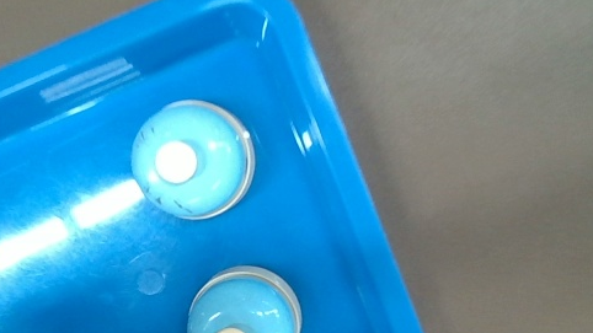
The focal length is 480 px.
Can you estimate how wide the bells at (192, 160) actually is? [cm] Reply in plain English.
The bells at (192, 160) has a width of 6.2 cm.
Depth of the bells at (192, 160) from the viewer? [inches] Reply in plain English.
From the lens, the bells at (192, 160) is about 9.0 in away.
